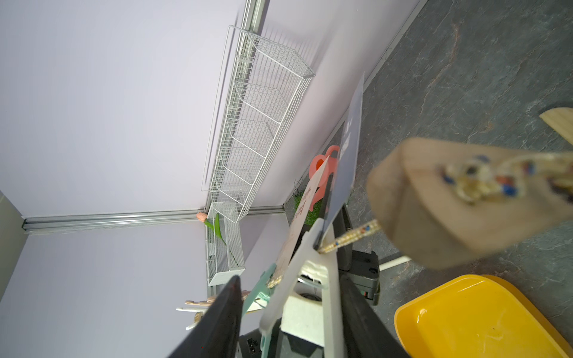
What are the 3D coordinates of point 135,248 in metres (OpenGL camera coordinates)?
(-0.594, -0.273, -0.784)

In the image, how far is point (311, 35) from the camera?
0.49 meters

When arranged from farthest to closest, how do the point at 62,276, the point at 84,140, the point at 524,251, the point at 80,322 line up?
the point at 62,276, the point at 80,322, the point at 84,140, the point at 524,251

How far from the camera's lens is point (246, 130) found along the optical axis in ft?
2.11

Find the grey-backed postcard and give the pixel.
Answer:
(351, 139)

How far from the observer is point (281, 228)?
104.7 centimetres

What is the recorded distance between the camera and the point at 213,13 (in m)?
0.40

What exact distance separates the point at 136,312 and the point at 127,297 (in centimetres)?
5.8

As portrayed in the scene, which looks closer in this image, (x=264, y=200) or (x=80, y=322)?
(x=80, y=322)

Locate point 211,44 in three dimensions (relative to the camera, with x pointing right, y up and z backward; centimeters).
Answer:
(-16.7, 26.4, -43.9)

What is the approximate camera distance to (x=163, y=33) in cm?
40.3

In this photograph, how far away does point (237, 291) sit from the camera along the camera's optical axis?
0.09m

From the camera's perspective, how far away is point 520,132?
13.32 inches

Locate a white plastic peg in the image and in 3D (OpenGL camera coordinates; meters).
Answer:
(330, 294), at (0.019, -0.050, -0.089)

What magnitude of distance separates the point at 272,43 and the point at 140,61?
28.9 cm

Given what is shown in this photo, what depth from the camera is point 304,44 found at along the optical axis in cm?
50.3

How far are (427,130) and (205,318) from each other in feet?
1.79

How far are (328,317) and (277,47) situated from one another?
525 millimetres

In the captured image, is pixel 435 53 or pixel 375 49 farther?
pixel 375 49
